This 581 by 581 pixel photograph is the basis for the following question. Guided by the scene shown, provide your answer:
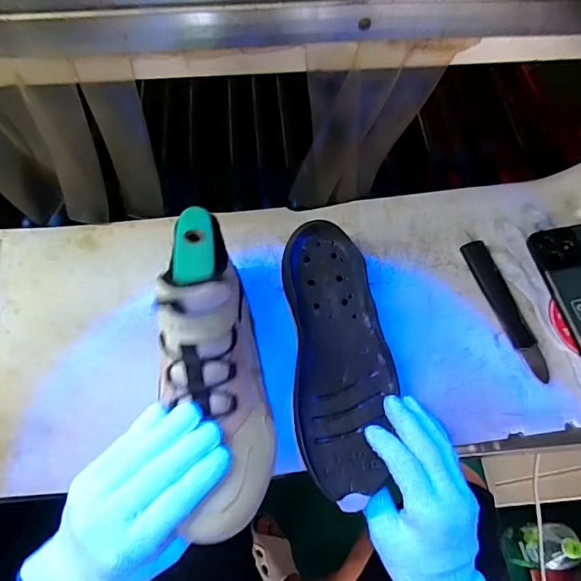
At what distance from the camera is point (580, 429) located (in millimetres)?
464

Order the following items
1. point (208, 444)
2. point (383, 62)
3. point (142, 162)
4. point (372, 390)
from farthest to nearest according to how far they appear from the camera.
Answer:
point (142, 162) > point (372, 390) > point (383, 62) > point (208, 444)

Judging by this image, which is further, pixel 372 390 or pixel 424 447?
pixel 372 390

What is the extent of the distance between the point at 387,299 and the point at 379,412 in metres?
0.133

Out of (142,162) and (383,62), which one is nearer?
(383,62)

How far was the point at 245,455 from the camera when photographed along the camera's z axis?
37.7cm

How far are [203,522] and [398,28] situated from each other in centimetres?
41.7

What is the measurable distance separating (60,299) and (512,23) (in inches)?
20.36

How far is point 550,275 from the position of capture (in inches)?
20.36

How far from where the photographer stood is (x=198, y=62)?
0.396m

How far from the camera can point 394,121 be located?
471 mm

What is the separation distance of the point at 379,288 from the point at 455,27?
262 mm

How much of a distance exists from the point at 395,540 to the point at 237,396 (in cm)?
18.1

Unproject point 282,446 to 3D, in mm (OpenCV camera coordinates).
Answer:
(-8, 148, 439)

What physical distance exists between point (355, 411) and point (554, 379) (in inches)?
8.29

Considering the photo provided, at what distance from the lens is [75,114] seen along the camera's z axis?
43.8cm

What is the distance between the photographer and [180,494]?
1.119 ft

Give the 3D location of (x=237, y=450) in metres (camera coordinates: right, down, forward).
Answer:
(-0.043, 0.130, 0.377)

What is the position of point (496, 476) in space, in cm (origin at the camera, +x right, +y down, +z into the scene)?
(44.4, 40.1, 100.0)

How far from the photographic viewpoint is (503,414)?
46.2 cm

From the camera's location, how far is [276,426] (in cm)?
44.4

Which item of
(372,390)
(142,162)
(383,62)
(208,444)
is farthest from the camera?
(142,162)

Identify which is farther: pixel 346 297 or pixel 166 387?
pixel 346 297
